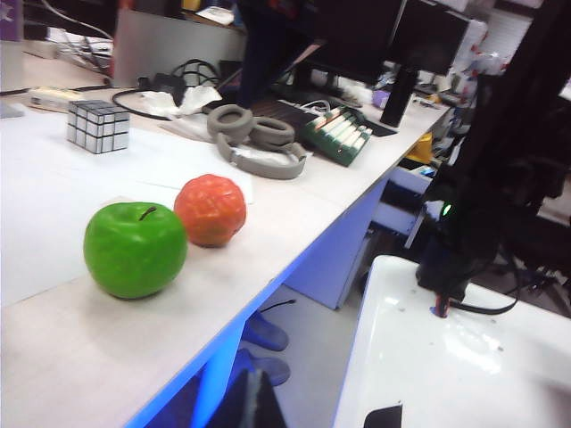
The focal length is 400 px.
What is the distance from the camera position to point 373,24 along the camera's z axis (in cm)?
140.9

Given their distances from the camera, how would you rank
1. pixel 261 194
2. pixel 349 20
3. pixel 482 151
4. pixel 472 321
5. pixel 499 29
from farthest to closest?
pixel 499 29, pixel 349 20, pixel 261 194, pixel 472 321, pixel 482 151

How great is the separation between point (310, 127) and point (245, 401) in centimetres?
80.7

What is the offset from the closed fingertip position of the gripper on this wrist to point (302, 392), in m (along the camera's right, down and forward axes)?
(0.038, 0.491, 1.115)

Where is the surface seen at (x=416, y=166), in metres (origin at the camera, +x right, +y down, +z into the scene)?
(0.427, -0.170, 1.410)

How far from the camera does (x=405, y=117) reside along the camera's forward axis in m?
1.739

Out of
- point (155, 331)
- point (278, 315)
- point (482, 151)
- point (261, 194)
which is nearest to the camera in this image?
point (155, 331)

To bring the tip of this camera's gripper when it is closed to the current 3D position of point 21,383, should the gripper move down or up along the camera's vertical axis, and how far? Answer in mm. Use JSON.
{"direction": "down", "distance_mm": 67}

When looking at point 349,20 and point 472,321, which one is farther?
point 349,20

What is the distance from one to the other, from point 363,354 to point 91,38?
41.23 inches

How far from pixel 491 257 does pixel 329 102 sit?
99.7cm

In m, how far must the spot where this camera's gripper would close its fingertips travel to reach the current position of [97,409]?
0.207

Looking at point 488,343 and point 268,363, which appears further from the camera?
point 268,363

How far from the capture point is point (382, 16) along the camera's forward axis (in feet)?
4.623

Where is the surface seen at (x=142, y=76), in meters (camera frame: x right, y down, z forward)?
(-0.356, -0.328, 0.959)

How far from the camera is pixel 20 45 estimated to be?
0.674 m

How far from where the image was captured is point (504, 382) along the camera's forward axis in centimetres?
37.4

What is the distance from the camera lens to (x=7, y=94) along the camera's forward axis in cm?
67.7

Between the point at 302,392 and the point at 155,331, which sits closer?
the point at 155,331

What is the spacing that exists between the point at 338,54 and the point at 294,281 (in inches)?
34.31

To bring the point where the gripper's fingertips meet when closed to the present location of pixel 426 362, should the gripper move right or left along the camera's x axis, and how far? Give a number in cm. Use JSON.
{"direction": "right", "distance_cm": 12.9}

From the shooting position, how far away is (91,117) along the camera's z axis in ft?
1.815

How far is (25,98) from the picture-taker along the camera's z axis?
2.239 feet

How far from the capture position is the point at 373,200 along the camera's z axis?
1376mm

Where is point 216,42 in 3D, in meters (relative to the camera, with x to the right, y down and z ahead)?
(-0.214, -0.480, 1.130)

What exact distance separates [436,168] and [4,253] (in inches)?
54.67

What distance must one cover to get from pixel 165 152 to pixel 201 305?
1.179ft
